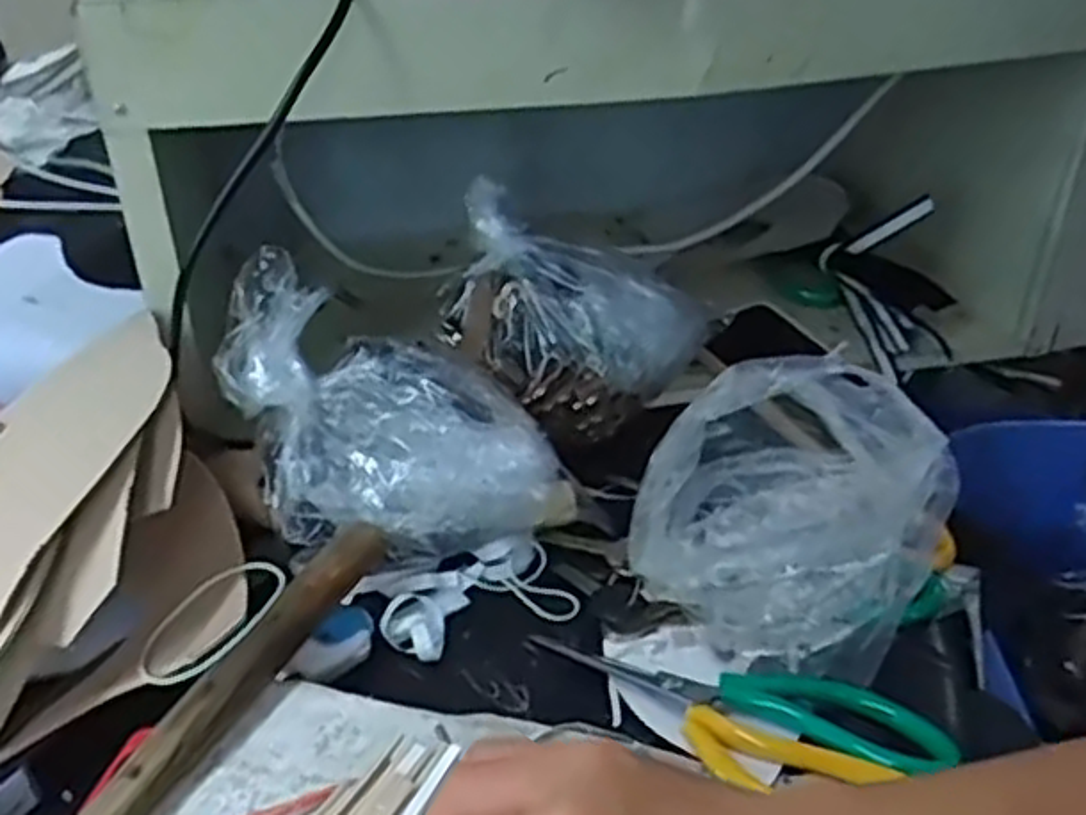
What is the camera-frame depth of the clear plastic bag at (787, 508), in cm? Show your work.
Opposite edges: (873, 371), (719, 652)
Actual size across the line of sight: about 14.7 cm
Size in the image = sqrt((873 - 719)^2 + (652 - 371)^2) = 320 px
Focal length: about 1040 px
Depth = focal length * actual size / size in the image = 1040 * 14.7 / 320 = 47.8 cm
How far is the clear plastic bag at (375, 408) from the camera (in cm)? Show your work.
Opposite edges: (228, 305), (572, 511)
Actual size across the line of sight: about 20.7 cm
Size in the image = sqrt((572 - 228)^2 + (511 - 305)^2) = 401 px
Depth = focal length * actual size / size in the image = 1040 * 20.7 / 401 = 53.7 cm
